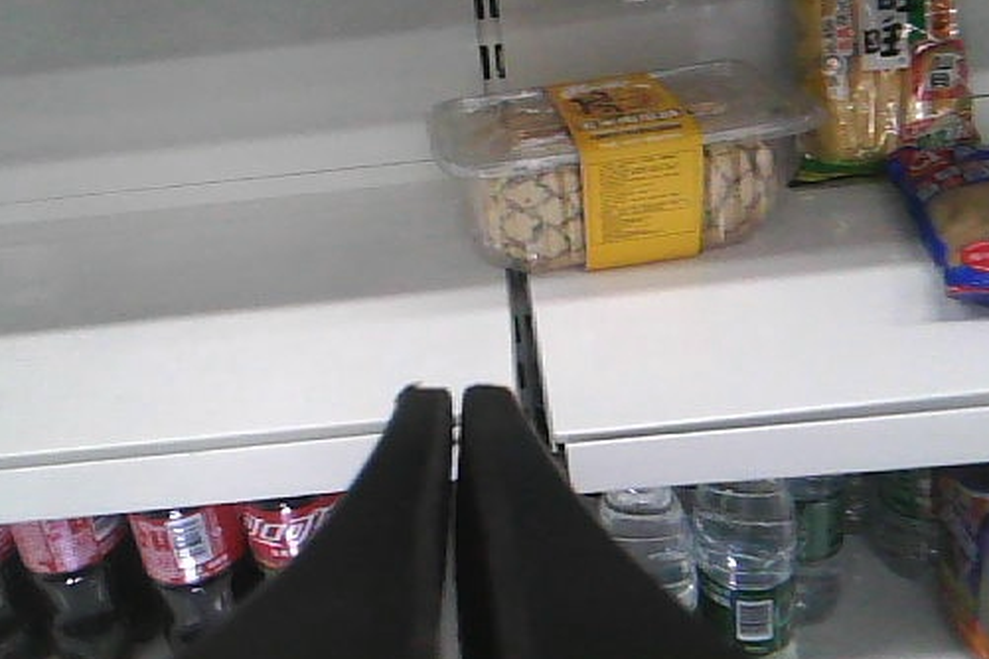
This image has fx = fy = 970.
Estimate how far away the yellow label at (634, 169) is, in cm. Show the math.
Physical span ≈ 7.2 cm
Edges: (582, 177), (701, 159)
Apparent span = √((701 − 582)² + (177 − 159)²) = 120 px
Depth = focal length × physical span / apparent span = 970 × 7.2 / 120 = 58.2 cm
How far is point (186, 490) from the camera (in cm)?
51.6
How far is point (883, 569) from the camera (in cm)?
76.5
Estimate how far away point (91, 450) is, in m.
0.523
